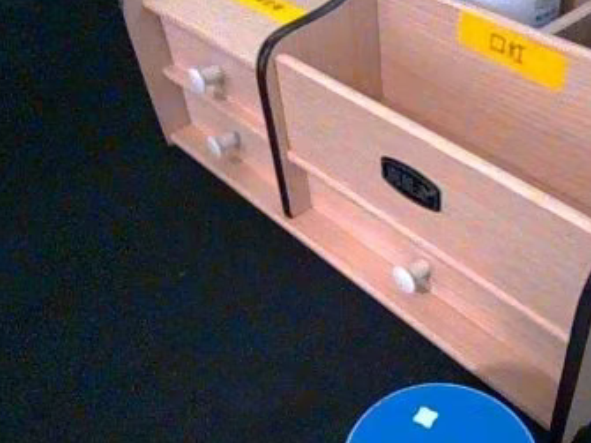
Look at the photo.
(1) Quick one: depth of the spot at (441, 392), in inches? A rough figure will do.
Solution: About 8 in.
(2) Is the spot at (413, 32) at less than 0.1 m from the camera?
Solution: No.
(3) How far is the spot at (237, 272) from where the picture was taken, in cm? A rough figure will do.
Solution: About 33 cm.
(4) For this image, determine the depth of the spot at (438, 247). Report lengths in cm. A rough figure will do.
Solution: About 25 cm.
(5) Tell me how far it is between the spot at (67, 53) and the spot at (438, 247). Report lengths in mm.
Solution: About 360 mm.
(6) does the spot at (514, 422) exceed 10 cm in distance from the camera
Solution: Yes.
